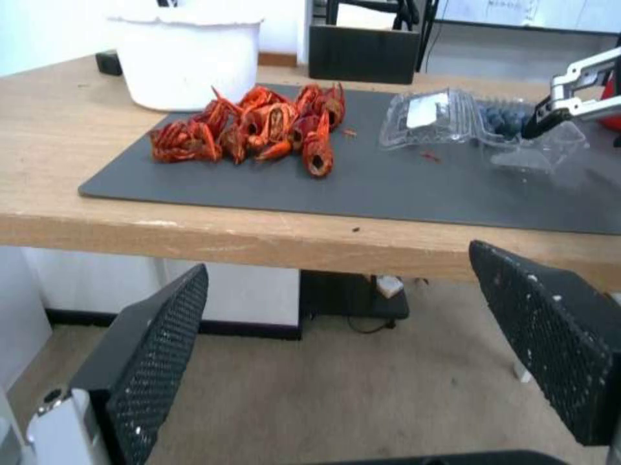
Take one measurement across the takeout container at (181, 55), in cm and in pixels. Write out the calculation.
Actual size: about 19.4 cm
Edges: (118, 54), (257, 58)
Size in pixels = sqrt((257 - 118)^2 + (58 - 54)^2) = 139 px
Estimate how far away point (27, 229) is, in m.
0.252
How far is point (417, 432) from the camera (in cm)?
101.4
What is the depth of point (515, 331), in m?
0.102
